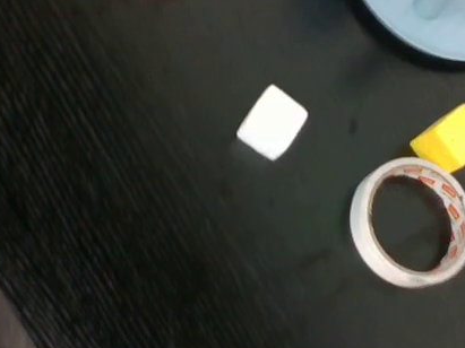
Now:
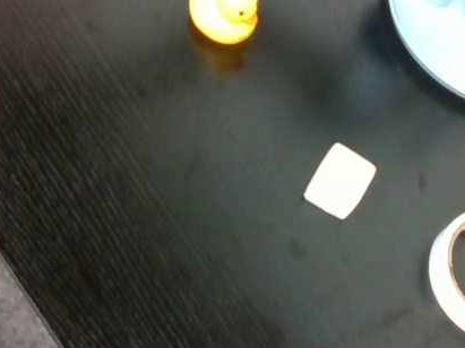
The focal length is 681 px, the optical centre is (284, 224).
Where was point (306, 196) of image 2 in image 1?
[238, 134]
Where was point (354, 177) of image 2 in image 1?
[286, 120]
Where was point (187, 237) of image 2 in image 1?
[117, 171]
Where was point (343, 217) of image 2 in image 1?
[273, 158]
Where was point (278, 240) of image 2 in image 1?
[209, 178]
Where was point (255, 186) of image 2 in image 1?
[189, 122]
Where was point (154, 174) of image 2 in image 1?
[86, 103]
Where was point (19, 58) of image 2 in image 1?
out of view
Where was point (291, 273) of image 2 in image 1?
[219, 212]
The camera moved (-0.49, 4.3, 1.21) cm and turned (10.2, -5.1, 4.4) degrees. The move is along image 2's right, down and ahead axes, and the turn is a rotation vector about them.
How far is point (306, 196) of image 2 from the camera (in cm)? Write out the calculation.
Match in image 1: (238, 134)
Lens distortion: small
With the camera's turn undone = (238, 134) rotated by (-10.2, 5.1, -4.4) degrees = (297, 257)
Disparity in y = 257 − 196 = 61 px
Pixels from centre = 257 − 224 = 33 px
Depth = (focal length × move down − pixels from centre × move ahead) / disparity = (681 × 4.3 − 33 × 1.21) / 61 = (2928.3 − 39.93) / 61 = 2888.37 / 61 = 47.4 cm
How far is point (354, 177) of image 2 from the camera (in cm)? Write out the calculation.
Match in image 1: (286, 120)
Lens distortion: small
With the camera's turn undone = (286, 120) rotated by (-10.2, 5.1, -4.4) degrees = (343, 240)
Disparity in y = 240 − 177 = 63 px
Pixels from centre = 240 − 224 = 16 px
Depth = (focal length × move down − pixels from centre × move ahead) / disparity = (681 × 4.3 − 16 × 1.21) / 63 = (2928.3 − 19.36) / 63 = 2908.94 / 63 = 46.2 cm
